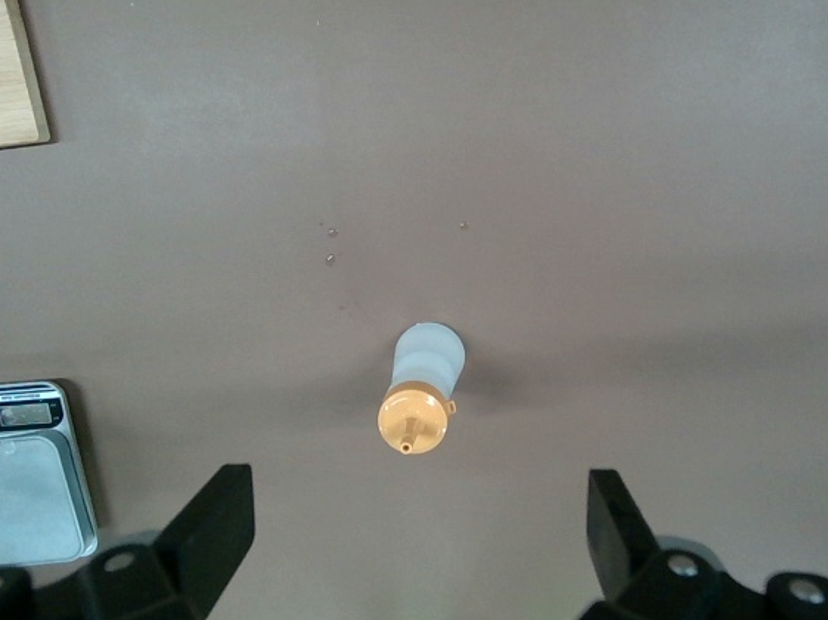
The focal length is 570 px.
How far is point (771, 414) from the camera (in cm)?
58.9
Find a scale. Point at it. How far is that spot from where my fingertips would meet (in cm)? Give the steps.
Where the fingertips would meet: at (425, 480), depth: about 16.4 cm
Scale: at (40, 517), depth: about 59.6 cm
Ahead = object depth - fingertip depth = 59.6 - 16.4 = 43.2 cm
Right of the fingertips: about -43.4 cm
Down from the fingertips: about 19.8 cm
Straight-line distance = sqrt(ahead^2 + right^2 + down^2) = sqrt(43.2^2 + (-43.4)^2 + 19.8^2) = 64.4 cm
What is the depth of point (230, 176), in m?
0.557
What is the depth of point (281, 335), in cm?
58.7
